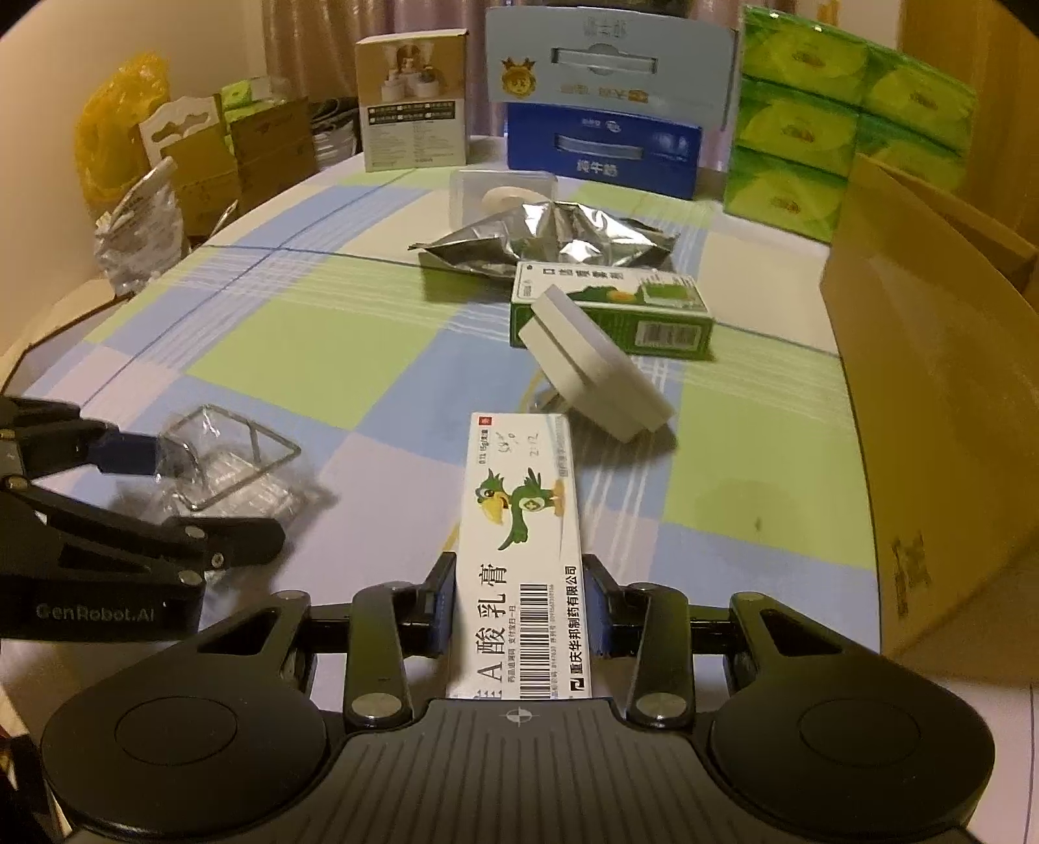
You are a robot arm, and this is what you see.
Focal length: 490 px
grip width for the white plug adapter = 1 inch
closer to camera (the green parrot vs the crumpled silver foil pouch) = The green parrot
nearest to cam (the white roll|the white plug adapter) = The white plug adapter
